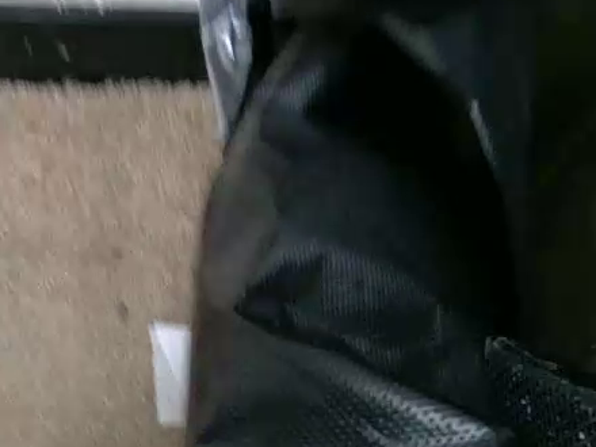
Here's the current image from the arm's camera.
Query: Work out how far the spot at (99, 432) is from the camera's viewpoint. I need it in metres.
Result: 0.382 m.
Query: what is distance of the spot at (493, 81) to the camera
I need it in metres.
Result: Somewhere near 0.140 m.
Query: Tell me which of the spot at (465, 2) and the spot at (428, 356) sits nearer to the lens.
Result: The spot at (428, 356) sits closer.
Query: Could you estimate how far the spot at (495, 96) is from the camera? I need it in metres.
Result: 0.140 m or so.
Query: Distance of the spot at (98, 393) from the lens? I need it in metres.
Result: The camera is 0.392 m from the spot at (98, 393).
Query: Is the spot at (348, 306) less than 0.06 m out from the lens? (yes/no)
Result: no
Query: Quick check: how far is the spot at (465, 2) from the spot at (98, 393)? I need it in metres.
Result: approx 0.315 m
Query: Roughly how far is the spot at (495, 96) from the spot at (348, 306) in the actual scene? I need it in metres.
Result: It's about 0.045 m.
